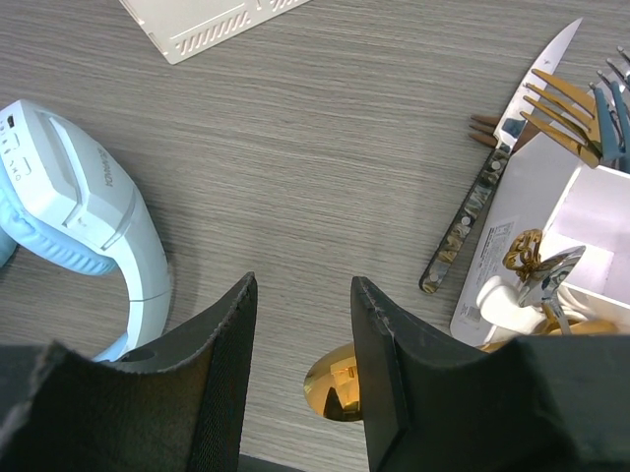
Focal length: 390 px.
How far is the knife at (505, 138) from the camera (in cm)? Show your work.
Actual size ≈ 21.9 cm
Edges: (428, 292), (560, 31)
Size in the image = √((560 − 428)² + (292 − 31)²) = 292 px
Depth = focal length × actual size ÷ size in the image = 390 × 21.9 ÷ 292 = 29.2 cm
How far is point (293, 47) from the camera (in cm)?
30.4
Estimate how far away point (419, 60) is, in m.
0.295
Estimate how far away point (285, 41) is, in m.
0.305
